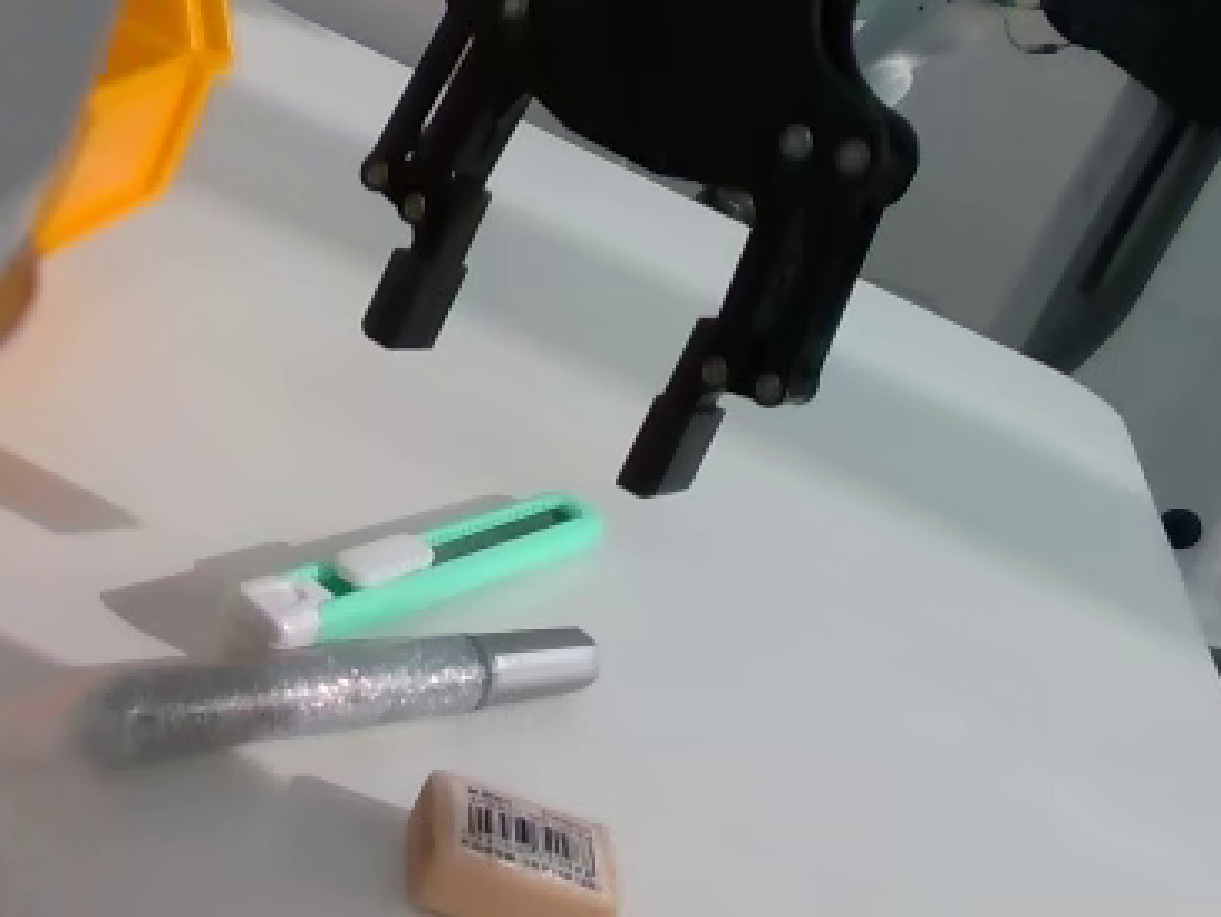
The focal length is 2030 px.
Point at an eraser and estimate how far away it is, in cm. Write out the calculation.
Location: (516, 858)
Endpoints: (407, 833), (616, 902)
Size in pixels = sqrt((616 - 407)^2 + (902 - 833)^2) = 220 px
True size: about 3.5 cm
Depth = focal length * true size / size in pixels = 2030 * 3.5 / 220 = 32.3 cm
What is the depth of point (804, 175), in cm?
32.6
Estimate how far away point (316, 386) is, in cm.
47.8
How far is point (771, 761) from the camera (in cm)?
40.8
